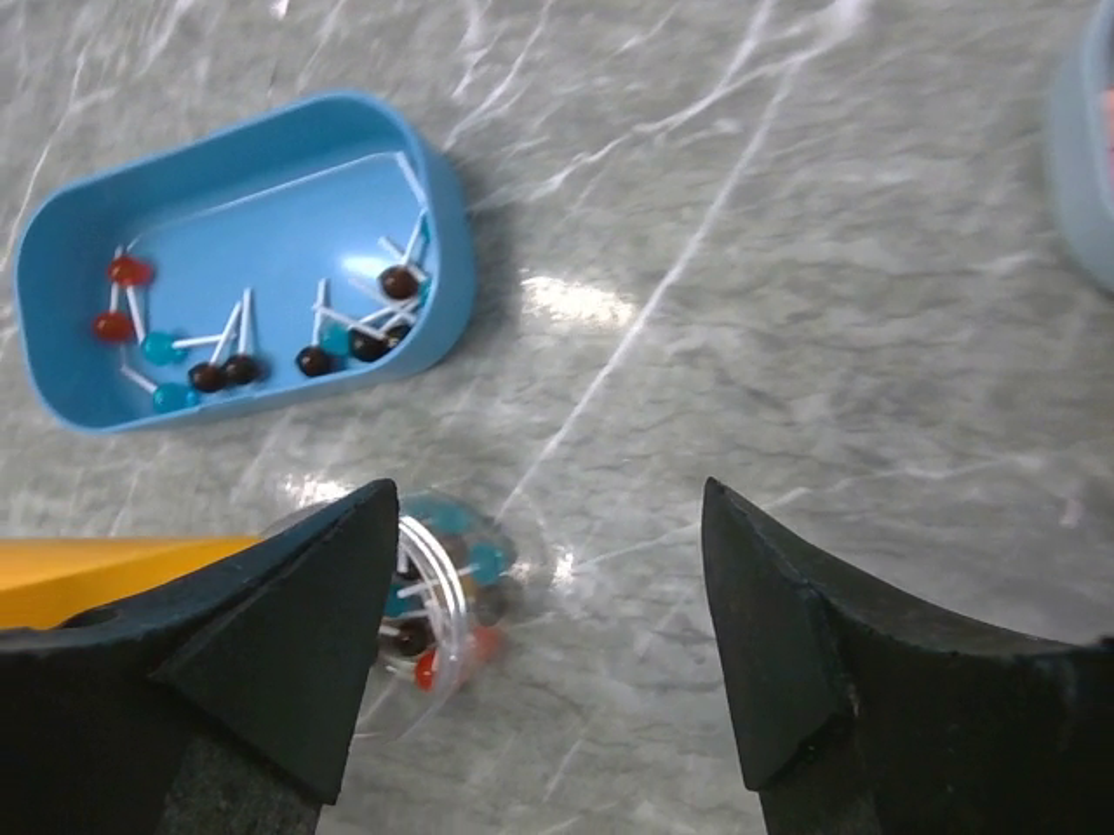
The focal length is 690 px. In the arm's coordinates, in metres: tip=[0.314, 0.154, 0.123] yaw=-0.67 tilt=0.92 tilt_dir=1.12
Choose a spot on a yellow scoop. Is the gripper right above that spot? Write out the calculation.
Yellow scoop: at (53, 578)
Going straight down, the gripper lands at: (640, 466)
Error right in the picture ≈ -0.121 m
Error up in the picture ≈ -0.023 m
Picture right, in the arm's axes = (cos(yaw), sin(yaw)) = (cos(-0.67), sin(-0.67)) = (0.784, -0.621)
Picture up, in the arm's axes = (-sin(yaw), cos(yaw)) = (0.621, 0.784)
Move = error right × picture right + error up × picture up = -0.121 × (0.784, -0.621) + (-0.023) × (0.621, 0.784) = (-0.109, 0.057) m
Goal = tip + move = (0.314, 0.154) + (-0.109, 0.057) = (0.205, 0.211) m
Length of the move = √((-0.109)² + 0.057²) = 0.123 m
Lined up (within 0.02 m)? 0.123 ≥ 0.02, so no
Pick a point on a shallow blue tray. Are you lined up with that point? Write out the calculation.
Shallow blue tray: at (275, 204)
Going straight down, the gripper lands at: (640, 466)
Error right in the picture ≈ -0.154 m
Error up in the picture ≈ 0.108 m
Picture right, in the arm's axes = (cos(yaw), sin(yaw)) = (cos(-0.67), sin(-0.67)) = (0.784, -0.621)
Picture up, in the arm's axes = (-sin(yaw), cos(yaw)) = (0.621, 0.784)
Move = error right × picture right + error up × picture up = -0.154 × (0.784, -0.621) + 0.108 × (0.621, 0.784) = (-0.054, 0.180) m
Goal = tip + move = (0.314, 0.154) + (-0.054, 0.180) = (0.260, 0.334) m
Length of the move = √((-0.054)² + 0.180²) = 0.188 m
Lined up (within 0.02 m)? 0.188 ≥ 0.02, so no
